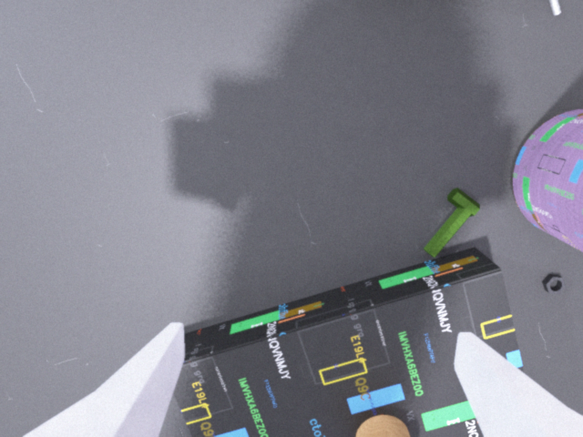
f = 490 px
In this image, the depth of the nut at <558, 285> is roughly 27 centimeters.
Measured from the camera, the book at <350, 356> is 24 centimeters away.
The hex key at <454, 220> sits 26 centimeters from the camera.
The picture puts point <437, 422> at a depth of 26 centimeters.
